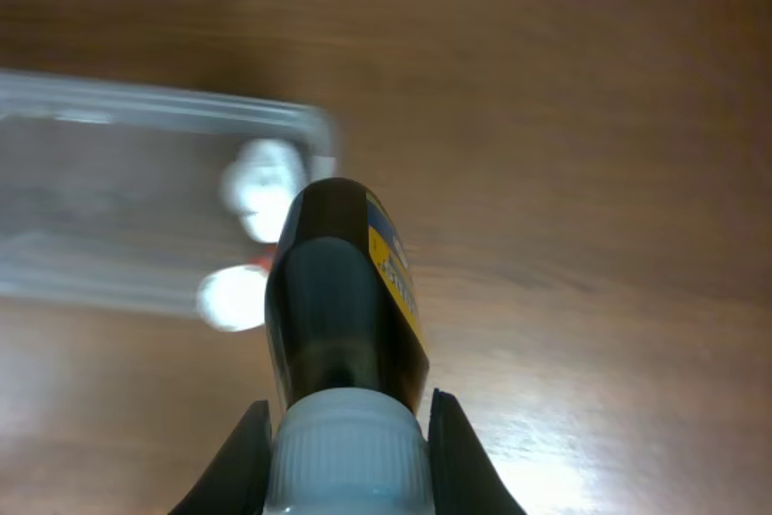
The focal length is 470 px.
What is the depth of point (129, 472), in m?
0.415
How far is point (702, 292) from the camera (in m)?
0.374
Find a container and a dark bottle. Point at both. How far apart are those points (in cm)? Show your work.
Container: pixel (46, 176), depth ≈ 38.6 cm
Dark bottle: pixel (342, 306), depth ≈ 9.5 cm
Gap across the image ≈ 24.8 cm
Depth gap = 38.6 - 9.5 = 29.1 cm
Distance = sqrt(gap across the image^2 + depth gap^2) = sqrt(24.8^2 + 29.1^2) = 38.2 cm
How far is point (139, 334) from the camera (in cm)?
40.0
